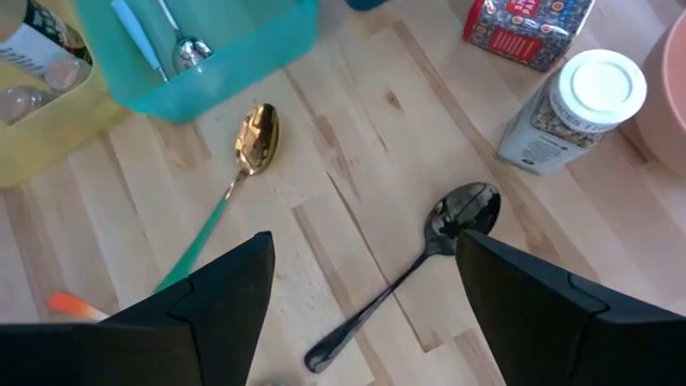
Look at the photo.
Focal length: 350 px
[request] left or right of the gripper, the jar at (592, 95)? Format: JSON
[reply] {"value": "right"}
[request] Sideways distance, fingertips to the black spoon at (467, 209), in m? Format: JSON Use signs: + is right.
[reply] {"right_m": 0.086}
[request] Does the TCP fall short of the jar at (592, 95) after 0.2 m along its heading? Format: JSON
[reply] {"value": false}
[request] How far is the black spoon at (467, 209) beyond where the jaws currently end, along the gripper axis, in m? Format: JSON
[reply] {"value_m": 0.148}
